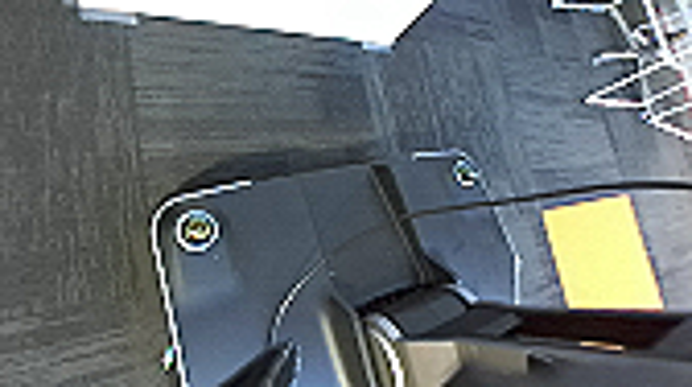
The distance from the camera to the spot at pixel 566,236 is 134 centimetres.
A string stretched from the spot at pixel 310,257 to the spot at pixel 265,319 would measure 11 centimetres.
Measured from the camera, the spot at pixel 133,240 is 70 centimetres away.
